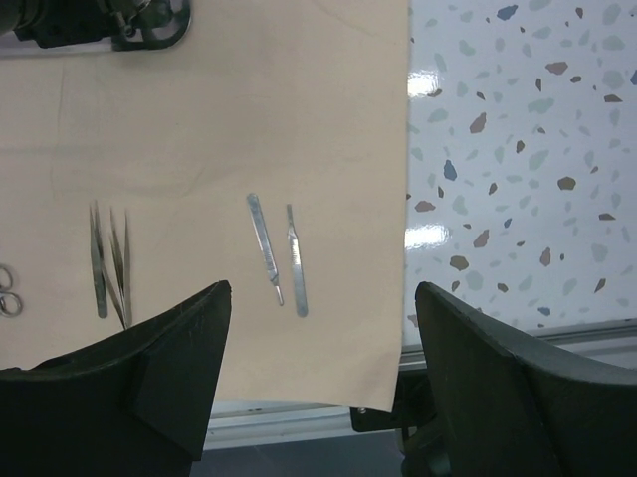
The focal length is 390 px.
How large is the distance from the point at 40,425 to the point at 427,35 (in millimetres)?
409

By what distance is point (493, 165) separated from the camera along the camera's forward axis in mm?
397

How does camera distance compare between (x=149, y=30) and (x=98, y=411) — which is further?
(x=149, y=30)

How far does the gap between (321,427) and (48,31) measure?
0.466 metres

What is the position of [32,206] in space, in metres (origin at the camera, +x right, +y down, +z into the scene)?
(-0.307, -0.040, 0.403)

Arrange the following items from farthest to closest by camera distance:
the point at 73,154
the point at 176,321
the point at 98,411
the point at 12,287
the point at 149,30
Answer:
the point at 12,287 → the point at 73,154 → the point at 149,30 → the point at 176,321 → the point at 98,411

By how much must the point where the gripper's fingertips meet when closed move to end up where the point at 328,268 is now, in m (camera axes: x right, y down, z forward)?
(0.004, 0.008, 0.271)

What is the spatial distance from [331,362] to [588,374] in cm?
40.2

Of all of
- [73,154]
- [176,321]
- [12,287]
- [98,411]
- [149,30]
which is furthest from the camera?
[12,287]

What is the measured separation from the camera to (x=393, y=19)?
1.190 feet

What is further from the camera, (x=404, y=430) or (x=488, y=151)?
(x=404, y=430)

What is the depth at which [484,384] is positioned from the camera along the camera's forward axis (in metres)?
0.086

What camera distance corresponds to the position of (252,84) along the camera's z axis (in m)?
0.377

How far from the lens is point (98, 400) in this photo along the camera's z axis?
6.3 centimetres

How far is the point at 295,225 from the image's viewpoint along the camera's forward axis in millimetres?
409

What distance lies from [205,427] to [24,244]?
16.32 inches

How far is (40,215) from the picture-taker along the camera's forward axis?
15.97 inches

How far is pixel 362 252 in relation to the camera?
41.6 centimetres

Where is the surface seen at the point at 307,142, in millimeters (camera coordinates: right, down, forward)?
(-19, -102, 390)

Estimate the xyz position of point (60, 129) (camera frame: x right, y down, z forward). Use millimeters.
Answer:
(-266, -115, 386)

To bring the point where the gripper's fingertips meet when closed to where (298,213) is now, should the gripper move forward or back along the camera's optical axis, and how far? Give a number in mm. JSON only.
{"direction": "forward", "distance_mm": 257}

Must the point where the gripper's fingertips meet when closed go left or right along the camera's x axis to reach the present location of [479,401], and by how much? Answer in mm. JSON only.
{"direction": "right", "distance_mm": 36}

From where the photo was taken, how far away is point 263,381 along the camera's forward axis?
45.1cm

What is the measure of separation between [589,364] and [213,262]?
385mm

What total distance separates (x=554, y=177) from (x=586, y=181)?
3.4 centimetres

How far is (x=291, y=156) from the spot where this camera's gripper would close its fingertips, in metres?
0.268

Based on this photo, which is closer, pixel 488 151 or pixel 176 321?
pixel 176 321
